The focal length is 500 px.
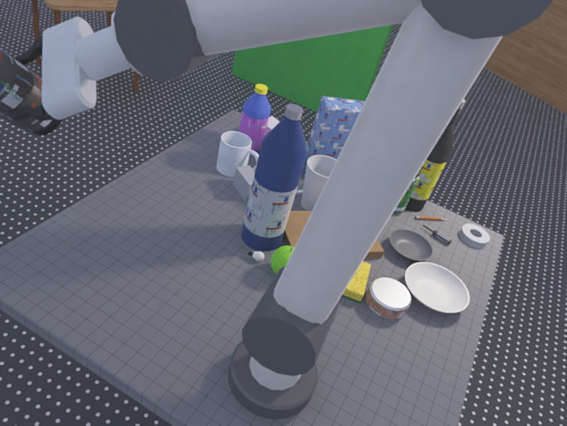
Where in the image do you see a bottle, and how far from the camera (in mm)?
(275, 182), 939 mm

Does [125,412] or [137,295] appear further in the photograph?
[125,412]

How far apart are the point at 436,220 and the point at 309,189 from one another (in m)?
0.361

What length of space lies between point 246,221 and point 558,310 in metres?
1.636

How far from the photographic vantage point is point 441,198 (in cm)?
254.4

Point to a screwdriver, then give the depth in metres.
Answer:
(440, 236), 1.207 metres

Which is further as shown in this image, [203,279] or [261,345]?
[203,279]

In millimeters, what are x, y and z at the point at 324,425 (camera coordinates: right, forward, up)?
(63, 773, -327)

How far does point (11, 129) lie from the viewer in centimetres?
218.9

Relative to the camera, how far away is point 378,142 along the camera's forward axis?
1.603 feet

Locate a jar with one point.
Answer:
[21,95]

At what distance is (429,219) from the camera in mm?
1268

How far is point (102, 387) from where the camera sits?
137.7 centimetres

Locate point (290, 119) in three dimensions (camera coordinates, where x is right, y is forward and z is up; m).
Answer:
(0.012, 0.890, 0.165)

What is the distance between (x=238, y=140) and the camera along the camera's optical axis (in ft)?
4.086

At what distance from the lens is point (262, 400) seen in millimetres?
745

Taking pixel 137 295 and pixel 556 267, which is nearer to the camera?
pixel 137 295

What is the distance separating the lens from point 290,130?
896 mm

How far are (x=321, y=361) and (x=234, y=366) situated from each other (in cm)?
16.6

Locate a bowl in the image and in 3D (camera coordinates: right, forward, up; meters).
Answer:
[411, 245], at (0.298, 1.170, -0.075)

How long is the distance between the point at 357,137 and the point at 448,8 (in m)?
0.155
